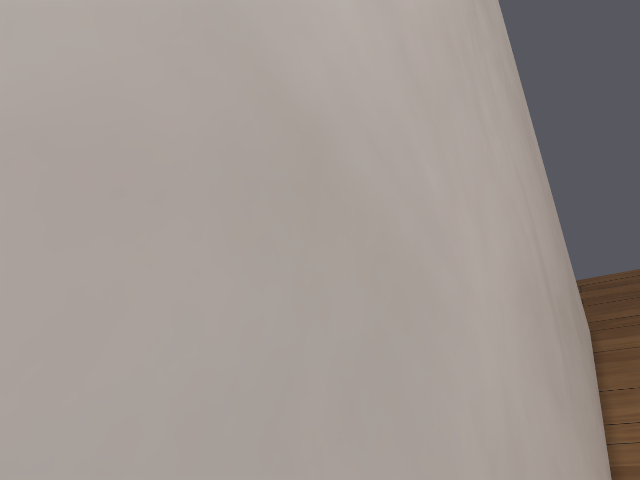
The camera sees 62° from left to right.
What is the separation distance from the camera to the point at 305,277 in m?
0.216

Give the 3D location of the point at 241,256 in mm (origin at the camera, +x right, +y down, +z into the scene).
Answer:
(-27, 6, 181)

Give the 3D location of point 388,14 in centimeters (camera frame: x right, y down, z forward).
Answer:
(5.8, -19.0, 44.5)

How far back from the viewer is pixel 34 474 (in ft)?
0.341

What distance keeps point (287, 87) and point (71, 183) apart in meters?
0.136

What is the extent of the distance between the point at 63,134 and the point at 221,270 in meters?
0.062

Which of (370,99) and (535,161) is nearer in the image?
(370,99)

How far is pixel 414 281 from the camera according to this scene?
33.8 centimetres

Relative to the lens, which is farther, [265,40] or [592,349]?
[592,349]

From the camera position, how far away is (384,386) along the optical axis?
0.851 feet

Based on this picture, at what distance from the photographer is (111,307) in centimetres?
12.9

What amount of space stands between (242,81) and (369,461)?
0.547 feet

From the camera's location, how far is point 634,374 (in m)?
1.792

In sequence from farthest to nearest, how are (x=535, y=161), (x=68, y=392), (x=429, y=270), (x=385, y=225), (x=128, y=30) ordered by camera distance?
(x=535, y=161) > (x=429, y=270) > (x=385, y=225) > (x=128, y=30) > (x=68, y=392)

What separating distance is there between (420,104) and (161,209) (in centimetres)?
36.3

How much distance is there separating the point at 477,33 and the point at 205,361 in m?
1.063

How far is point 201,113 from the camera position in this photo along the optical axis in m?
0.180

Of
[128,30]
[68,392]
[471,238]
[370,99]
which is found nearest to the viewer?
[68,392]

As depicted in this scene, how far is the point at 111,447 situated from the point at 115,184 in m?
0.065

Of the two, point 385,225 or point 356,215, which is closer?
point 356,215

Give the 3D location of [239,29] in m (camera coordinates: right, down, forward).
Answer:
(-0.033, -0.086, 0.217)

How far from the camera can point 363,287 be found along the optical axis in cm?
26.5

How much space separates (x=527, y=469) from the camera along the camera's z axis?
1.648 ft
